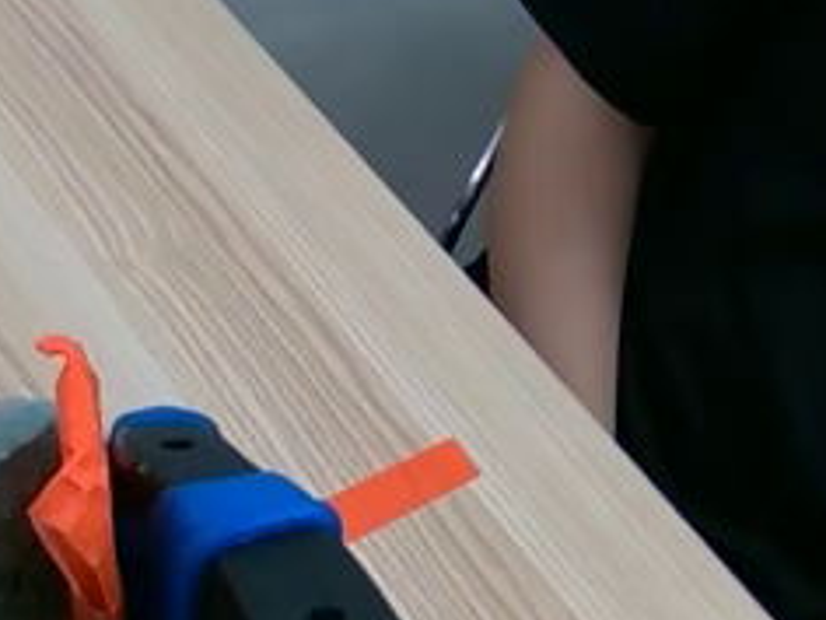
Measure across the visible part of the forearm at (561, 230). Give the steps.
Physical size ≈ 7.3 cm
Edges: (492, 222), (627, 239)
Size in the image = √((627 − 492)² + (239 − 222)²) = 136 px
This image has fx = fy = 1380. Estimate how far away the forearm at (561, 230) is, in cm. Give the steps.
Distance = focal length × physical size / size in the image = 1380 × 7.3 / 136 = 74.1 cm
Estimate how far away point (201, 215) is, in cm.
59.3
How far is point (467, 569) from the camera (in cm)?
51.6
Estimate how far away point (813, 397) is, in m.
0.67
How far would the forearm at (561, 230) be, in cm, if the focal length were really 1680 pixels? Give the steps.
Distance = focal length × physical size / size in the image = 1680 × 7.3 / 136 = 90.2 cm
